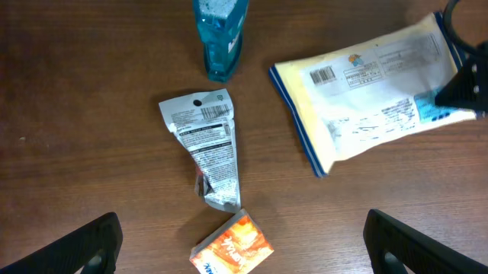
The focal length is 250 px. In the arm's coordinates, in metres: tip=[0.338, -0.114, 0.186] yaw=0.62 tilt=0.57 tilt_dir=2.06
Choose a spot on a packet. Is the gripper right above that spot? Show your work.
Packet: pixel (197, 113)
Where the gripper would land: (230, 185)
Error right in the picture ~ -0.037 m
Error up in the picture ~ 0.077 m
Picture right, in the arm's axes = (cos(yaw), sin(yaw)) = (cos(0.62), sin(0.62)) = (0.814, 0.581)
Picture up, in the arm's axes = (-sin(yaw), cos(yaw)) = (-0.581, 0.814)
Move = error right * picture right + error up * picture up = -0.037 * (0.814, 0.581) + 0.077 * (-0.581, 0.814) = (-0.075, 0.041) m
Target = tip + move = (0.338, -0.114) + (-0.075, 0.041) = (0.263, -0.073) m
Length of the move = sqrt((-0.075)**2 + 0.041**2) = 0.085 m
Lined up (within 0.02 m)? 0.085 >= 0.02, so no
